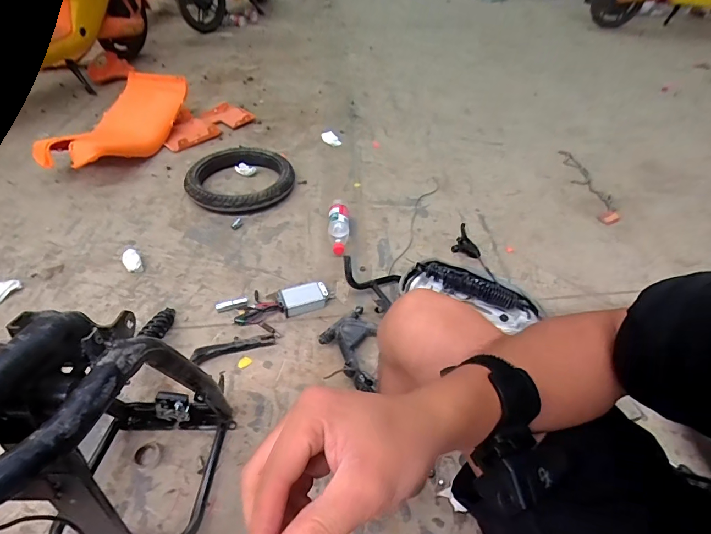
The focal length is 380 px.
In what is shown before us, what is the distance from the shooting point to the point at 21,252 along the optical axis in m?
1.043

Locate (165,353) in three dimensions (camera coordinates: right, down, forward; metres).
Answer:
(-0.225, 0.103, 0.445)

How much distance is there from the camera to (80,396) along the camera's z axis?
1.010 feet

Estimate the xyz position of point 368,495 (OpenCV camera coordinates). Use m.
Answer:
(0.006, 0.111, 0.183)

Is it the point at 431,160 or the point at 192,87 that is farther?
the point at 192,87

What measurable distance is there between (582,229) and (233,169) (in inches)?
46.27

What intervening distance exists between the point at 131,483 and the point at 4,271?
0.735 m

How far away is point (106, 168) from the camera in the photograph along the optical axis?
132.6 cm

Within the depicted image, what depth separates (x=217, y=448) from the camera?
670 mm

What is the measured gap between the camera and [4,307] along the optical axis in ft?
3.009

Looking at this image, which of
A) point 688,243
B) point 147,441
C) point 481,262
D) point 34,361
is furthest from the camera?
point 688,243

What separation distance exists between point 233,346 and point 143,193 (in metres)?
0.702

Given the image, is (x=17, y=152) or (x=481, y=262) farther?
(x=17, y=152)

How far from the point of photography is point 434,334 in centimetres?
37.9

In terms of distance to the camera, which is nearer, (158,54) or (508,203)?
(508,203)

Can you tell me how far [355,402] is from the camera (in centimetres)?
21.9

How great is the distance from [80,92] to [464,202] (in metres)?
1.724

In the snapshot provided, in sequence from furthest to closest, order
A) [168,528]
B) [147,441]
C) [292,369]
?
[292,369] > [147,441] > [168,528]

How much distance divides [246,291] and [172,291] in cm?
19.2

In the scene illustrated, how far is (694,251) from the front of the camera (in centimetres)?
122.3

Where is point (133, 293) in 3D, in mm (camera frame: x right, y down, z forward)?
(-580, 71, 982)

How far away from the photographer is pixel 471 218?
50.90 inches

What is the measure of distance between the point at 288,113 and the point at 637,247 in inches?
52.94
